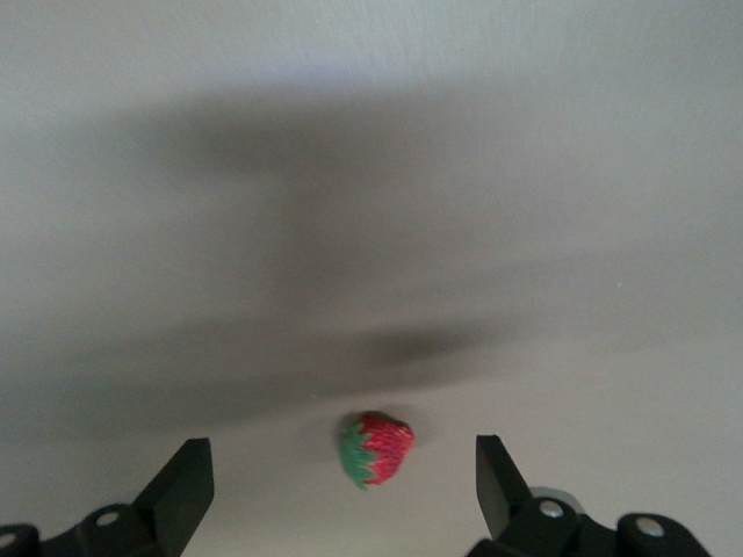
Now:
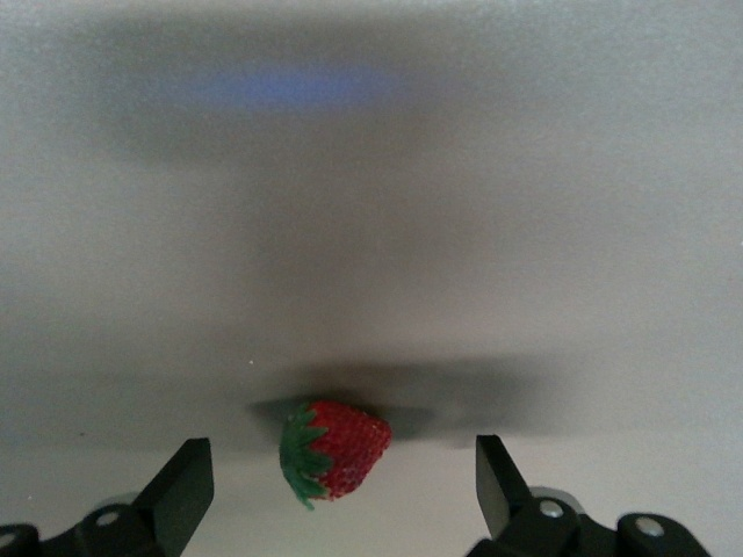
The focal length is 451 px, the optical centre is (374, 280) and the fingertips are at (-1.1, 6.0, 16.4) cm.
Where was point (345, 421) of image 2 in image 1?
[383, 429]
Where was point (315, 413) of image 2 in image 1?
[362, 425]
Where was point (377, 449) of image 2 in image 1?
[406, 446]
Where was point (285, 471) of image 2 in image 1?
[344, 465]
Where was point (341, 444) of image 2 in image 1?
[382, 444]
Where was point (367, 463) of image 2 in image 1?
[400, 455]
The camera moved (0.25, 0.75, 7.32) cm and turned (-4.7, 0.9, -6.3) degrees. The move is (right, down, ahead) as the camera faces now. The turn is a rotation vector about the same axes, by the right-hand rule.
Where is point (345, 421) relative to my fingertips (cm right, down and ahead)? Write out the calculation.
Match in image 1: (383, 429)
Lens distortion: small
Without the rotation = (383, 429) rotated by (4.7, -0.9, 6.3) degrees = (362, 389)
Parallax in y = 389 - 421 = -32 px
Pixels from centre = 389 - 280 = 109 px
Depth = (focal length · move down - pixels from centre · move ahead) / parallax = (451 · 0.75 - 109 · 7.32) / (-32) = (338.25 - 797.88) / (-32) = -459.63 / (-32) = 14.4 cm
Right of the camera = (x - centre x) · depth / focal length = (345 - 374) · 14.4 / 451 = -0.9 cm
Down from the camera = (y - centre y) · depth / focal length = (421 - 280) · 14.4 / 451 = 4.5 cm
From the fingertips = (right, down, depth) - fingertips = (-0.9, 4.5, 14.4) - (-1.1, 6.0, 16.4) = (0.2, -1.5, -2.0) cm
Between the fingers? maybe
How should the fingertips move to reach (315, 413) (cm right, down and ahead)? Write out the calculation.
Match in image 1: (362, 425)
Lens distortion: small
Without the rotation = (362, 425) rotated by (4.7, -0.9, 6.3) degrees = (342, 383)
Parallax in y = 383 - 413 = -30 px
Pixels from centre = 383 - 280 = 103 px
Depth = (focal length · move down - pixels from centre · move ahead) / parallax = (451 · 0.75 - 103 · 7.32) / (-30) = (338.25 - 753.96) / (-30) = -415.71 / (-30) = 13.9 cm
Right of the camera = (x - centre x) · depth / focal length = (315 - 374) · 13.9 / 451 = -1.8 cm
Down from the camera = (y - centre y) · depth / focal length = (413 - 280) · 13.9 / 451 = 4.1 cm
From the fingertips = (right, down, depth) - fingertips = (-1.8, 4.1, 13.9) - (-1.1, 6.0, 16.4) = (-0.7, -1.9, -2.5) cm
Between the fingers? no
